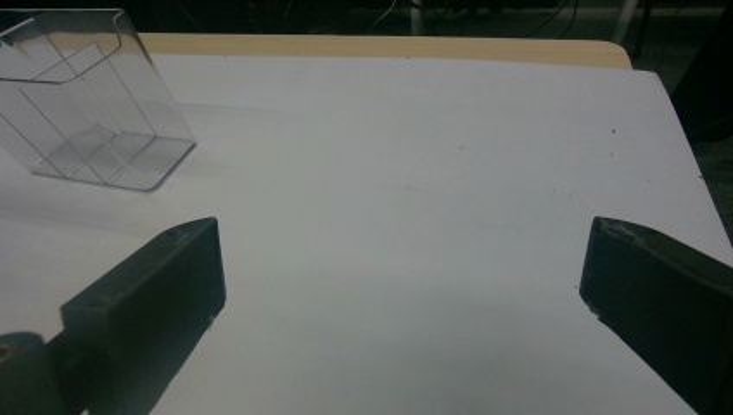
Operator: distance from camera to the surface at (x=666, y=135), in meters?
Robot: 0.243 m
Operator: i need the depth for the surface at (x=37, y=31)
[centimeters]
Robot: 25.2 cm
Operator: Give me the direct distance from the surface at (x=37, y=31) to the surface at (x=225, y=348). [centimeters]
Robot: 25.2 cm
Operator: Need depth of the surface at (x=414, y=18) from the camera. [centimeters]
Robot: 146.8 cm
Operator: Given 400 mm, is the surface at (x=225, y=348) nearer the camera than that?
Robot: yes
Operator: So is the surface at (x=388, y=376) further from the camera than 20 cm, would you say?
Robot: no
